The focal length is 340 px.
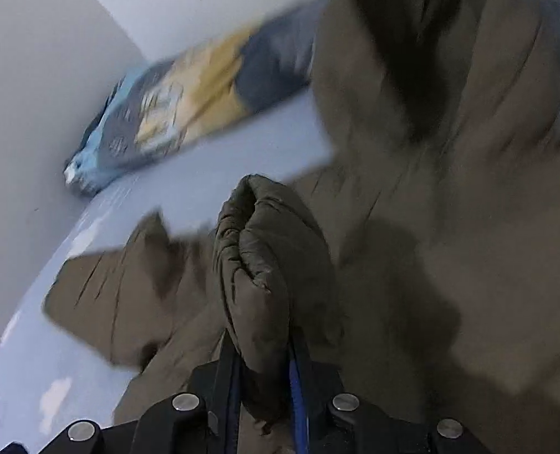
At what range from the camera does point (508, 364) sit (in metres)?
0.141

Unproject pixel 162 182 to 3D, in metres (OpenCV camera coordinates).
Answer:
(-0.224, -0.086, 0.622)

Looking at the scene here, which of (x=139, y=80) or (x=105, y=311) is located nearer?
(x=105, y=311)

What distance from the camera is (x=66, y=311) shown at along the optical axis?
17.81 inches

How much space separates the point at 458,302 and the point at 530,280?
0.162ft

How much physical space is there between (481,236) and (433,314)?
65 mm

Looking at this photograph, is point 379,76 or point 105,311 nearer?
point 379,76

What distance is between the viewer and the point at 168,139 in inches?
25.15

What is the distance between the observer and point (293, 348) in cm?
10.3

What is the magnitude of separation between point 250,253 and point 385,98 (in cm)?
21.6

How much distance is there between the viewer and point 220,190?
48.4cm

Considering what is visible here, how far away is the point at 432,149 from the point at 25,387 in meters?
0.691

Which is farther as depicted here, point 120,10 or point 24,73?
point 120,10

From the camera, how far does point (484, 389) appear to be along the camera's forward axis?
0.139m

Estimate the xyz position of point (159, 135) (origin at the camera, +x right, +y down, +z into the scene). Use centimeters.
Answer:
(-24.1, -18.9, 64.4)

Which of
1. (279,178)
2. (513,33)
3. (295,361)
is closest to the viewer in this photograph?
(295,361)

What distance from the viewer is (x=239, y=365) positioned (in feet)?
0.325

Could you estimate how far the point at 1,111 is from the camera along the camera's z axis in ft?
2.208

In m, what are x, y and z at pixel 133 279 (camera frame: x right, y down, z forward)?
(-0.147, 0.052, 0.319)

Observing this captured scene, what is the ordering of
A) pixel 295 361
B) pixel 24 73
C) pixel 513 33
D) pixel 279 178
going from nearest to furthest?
1. pixel 295 361
2. pixel 513 33
3. pixel 279 178
4. pixel 24 73

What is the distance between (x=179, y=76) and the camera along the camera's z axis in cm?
70.2

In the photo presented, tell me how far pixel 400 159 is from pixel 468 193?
0.216ft

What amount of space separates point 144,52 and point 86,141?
47.0cm
